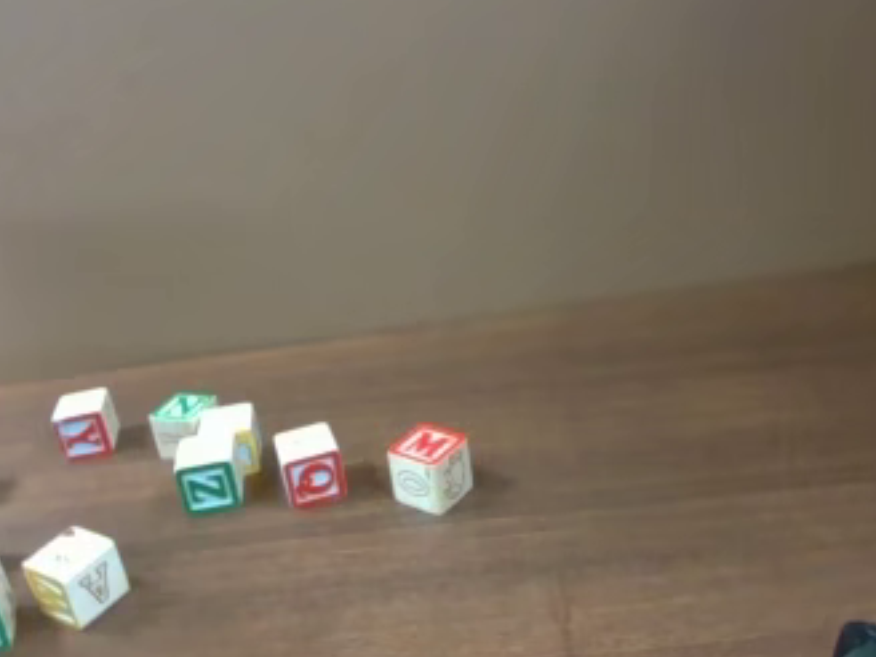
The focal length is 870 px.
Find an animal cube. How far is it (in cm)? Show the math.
Location: (76, 572)
Endpoints: (40, 606), (114, 545)
Size in pixels = √((114 - 40)² + (606 - 545)²) = 96 px
Real size ≈ 4.2 cm
Distance = focal length · real size / size in pixels = 870 · 4.2 / 96 = 38.1 cm
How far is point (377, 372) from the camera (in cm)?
57.9
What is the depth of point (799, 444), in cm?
44.3
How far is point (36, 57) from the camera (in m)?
0.552
